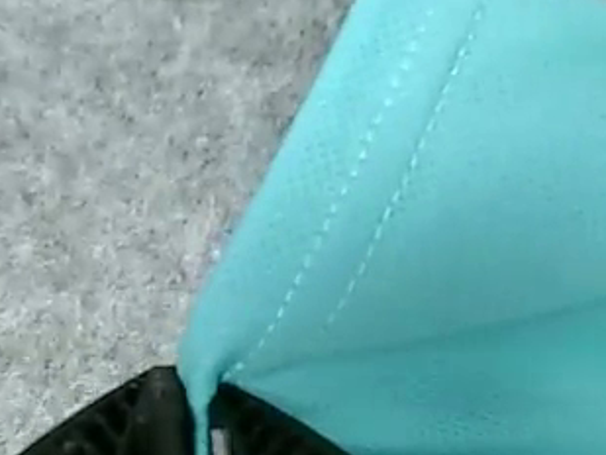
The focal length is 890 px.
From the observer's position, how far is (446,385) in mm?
150

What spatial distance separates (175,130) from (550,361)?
72 millimetres

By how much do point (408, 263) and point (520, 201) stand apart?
1.9 centimetres

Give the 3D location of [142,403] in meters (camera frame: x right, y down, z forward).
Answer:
(-0.022, 0.024, 0.122)

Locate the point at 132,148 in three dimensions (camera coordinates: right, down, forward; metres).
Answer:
(-0.028, -0.013, 0.143)

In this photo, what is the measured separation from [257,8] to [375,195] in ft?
0.110

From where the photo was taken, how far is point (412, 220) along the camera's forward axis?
13.9cm

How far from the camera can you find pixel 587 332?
5.87 inches

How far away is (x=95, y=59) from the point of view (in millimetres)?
137

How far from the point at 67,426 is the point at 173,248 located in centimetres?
4.3

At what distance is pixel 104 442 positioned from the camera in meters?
0.113

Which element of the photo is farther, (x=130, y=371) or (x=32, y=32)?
(x=130, y=371)

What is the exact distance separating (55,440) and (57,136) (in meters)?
0.052

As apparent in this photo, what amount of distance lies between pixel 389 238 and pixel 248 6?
41mm

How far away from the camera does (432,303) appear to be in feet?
0.474

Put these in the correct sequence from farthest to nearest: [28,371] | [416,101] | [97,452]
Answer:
[28,371], [416,101], [97,452]

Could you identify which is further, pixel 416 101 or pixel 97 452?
pixel 416 101

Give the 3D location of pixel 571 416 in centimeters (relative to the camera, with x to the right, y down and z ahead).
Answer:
(4.5, 3.2, 15.3)

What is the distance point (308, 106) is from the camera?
13.4cm

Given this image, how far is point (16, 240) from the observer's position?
14.6 centimetres

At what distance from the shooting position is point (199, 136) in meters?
0.143

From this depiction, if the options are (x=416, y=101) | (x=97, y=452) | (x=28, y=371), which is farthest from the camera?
(x=28, y=371)
